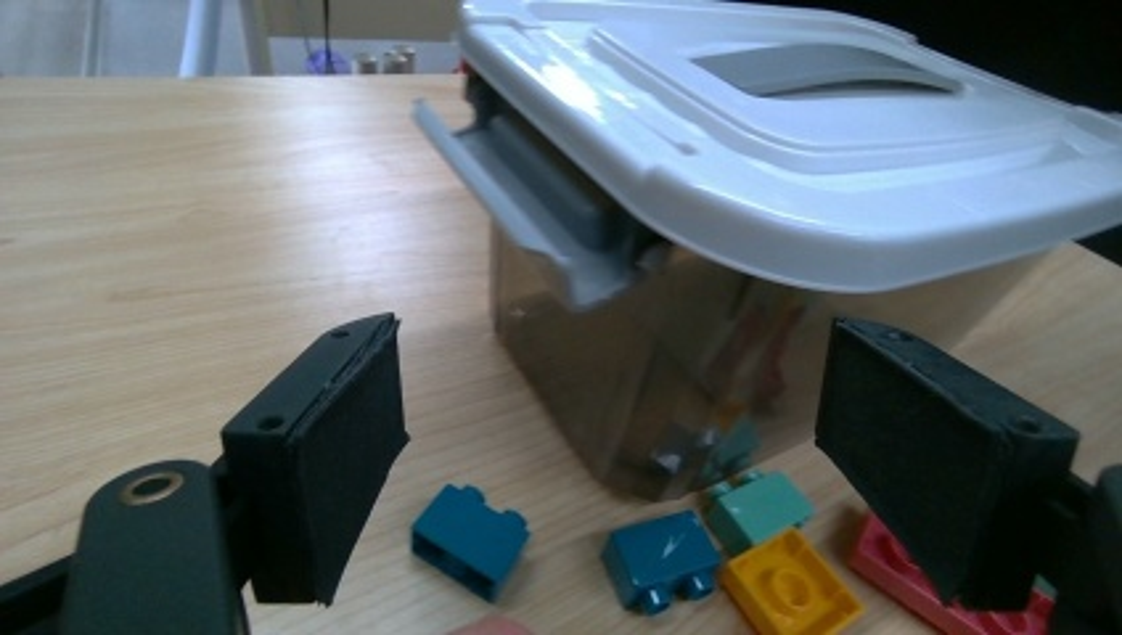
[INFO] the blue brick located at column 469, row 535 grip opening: 3.1 cm
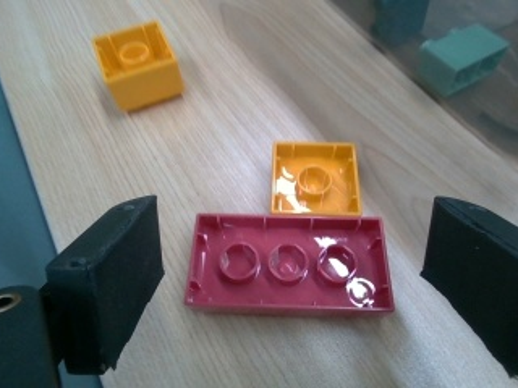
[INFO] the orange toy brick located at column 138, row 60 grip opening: 3.1 cm
